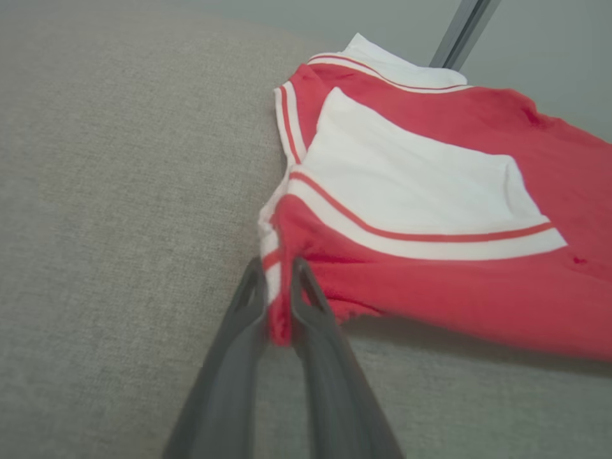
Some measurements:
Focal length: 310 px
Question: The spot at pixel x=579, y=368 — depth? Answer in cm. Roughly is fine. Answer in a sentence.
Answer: The depth is 14 cm.

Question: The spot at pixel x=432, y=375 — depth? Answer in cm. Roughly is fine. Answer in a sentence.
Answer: The depth is 12 cm.

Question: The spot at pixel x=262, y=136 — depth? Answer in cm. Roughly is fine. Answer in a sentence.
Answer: The depth is 19 cm.

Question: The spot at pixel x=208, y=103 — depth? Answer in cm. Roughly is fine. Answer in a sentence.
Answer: The depth is 20 cm.

